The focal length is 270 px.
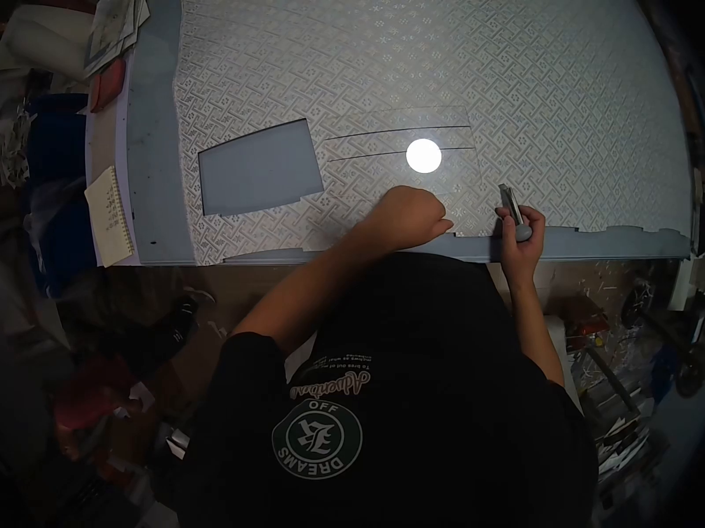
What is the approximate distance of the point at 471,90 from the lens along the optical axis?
1.249ft

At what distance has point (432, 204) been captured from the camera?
354 millimetres

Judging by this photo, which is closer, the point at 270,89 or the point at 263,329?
the point at 263,329

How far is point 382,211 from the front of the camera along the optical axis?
34.6 cm

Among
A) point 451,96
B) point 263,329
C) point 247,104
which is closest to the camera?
point 263,329

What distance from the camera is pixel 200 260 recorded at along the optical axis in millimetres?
541

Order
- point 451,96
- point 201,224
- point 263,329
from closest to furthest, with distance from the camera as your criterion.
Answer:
point 263,329
point 451,96
point 201,224

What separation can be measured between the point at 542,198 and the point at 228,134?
0.62 metres

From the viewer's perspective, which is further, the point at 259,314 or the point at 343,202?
the point at 343,202

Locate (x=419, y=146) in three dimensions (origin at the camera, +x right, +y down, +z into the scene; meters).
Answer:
(0.446, -0.750, 1.592)

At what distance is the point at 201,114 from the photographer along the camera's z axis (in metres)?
0.45

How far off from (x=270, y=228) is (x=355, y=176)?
0.623ft

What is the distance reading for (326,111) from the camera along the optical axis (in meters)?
0.42

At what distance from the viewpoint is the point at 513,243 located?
1.277 feet

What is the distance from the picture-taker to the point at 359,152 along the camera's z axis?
0.44 m

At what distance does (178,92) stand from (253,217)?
0.36m

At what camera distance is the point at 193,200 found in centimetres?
50.6

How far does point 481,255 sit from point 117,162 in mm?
977

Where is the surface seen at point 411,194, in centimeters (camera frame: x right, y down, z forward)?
(8.2, -9.4, 35.6)

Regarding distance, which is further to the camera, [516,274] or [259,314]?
[516,274]

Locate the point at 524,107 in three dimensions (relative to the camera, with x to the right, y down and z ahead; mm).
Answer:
(333, -287, 367)

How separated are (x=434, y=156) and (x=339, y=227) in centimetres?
140.5

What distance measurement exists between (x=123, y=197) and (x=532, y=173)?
100.3 cm
